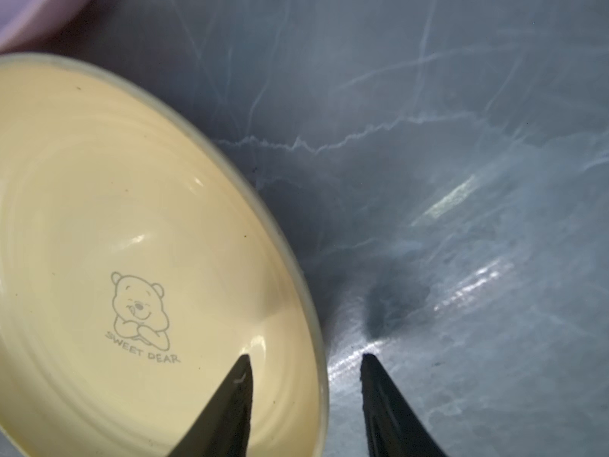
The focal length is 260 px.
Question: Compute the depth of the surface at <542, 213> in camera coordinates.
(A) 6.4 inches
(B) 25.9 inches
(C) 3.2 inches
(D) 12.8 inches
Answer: (C)

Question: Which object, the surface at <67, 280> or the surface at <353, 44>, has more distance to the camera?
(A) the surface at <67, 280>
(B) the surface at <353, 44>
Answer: (A)

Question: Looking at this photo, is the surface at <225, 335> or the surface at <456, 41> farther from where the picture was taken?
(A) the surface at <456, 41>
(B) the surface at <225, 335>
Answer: (B)

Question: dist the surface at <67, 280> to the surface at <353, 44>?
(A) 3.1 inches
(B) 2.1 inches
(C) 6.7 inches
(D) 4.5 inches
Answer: (C)

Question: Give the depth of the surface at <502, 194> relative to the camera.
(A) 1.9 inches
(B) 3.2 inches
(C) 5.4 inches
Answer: (B)

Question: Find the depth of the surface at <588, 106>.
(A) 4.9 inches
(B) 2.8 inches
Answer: (B)

